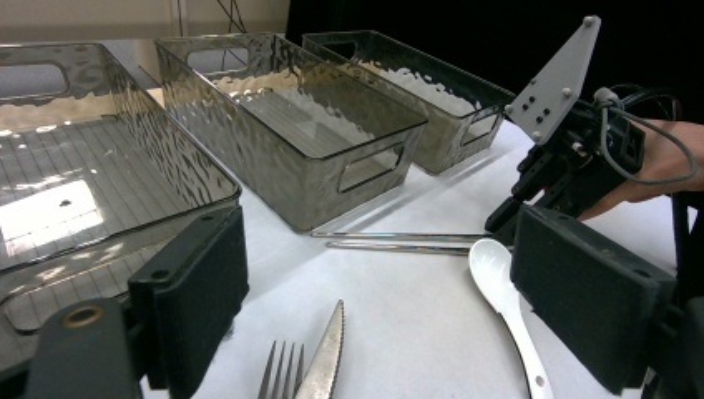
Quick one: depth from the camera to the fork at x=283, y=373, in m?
0.213 m

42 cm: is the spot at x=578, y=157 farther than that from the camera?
no

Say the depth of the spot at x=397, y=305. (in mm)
267 mm

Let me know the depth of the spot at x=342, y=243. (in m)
0.305 m

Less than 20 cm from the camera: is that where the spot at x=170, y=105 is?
no

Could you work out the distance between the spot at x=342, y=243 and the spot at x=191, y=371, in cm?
23.7 cm

